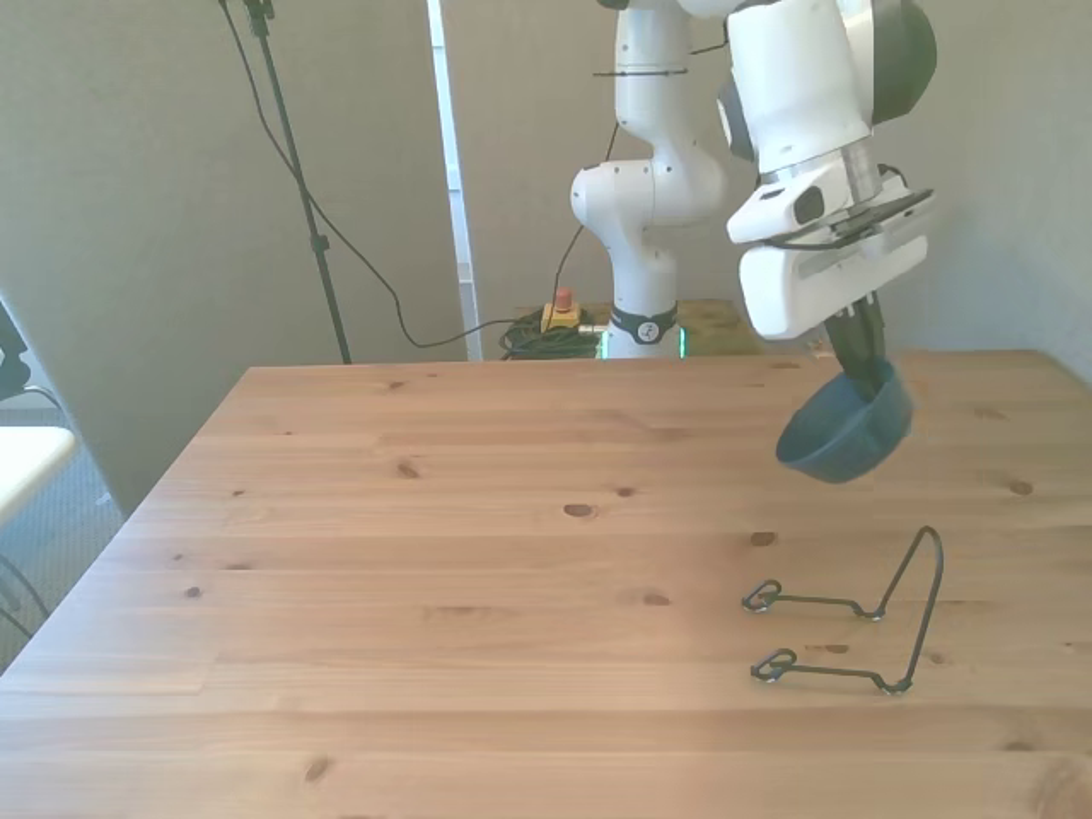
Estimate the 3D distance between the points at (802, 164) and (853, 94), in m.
0.063
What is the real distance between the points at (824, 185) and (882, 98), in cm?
13.6
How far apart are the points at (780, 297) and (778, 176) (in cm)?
10.1
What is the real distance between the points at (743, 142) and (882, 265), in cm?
15.9
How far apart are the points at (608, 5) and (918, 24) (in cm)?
44.8
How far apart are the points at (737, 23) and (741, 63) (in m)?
0.029
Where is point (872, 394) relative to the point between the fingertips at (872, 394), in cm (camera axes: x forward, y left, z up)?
-1.1, 0.5, 0.0
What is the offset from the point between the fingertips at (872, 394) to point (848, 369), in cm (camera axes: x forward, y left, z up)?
-0.8, 2.5, 2.2
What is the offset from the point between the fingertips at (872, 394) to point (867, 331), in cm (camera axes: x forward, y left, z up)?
-2.2, 1.5, 5.4
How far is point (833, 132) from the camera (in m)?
0.504
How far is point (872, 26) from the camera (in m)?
0.552
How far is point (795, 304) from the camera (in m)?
0.521
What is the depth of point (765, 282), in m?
0.519
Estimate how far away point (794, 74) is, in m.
0.494
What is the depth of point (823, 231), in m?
0.518
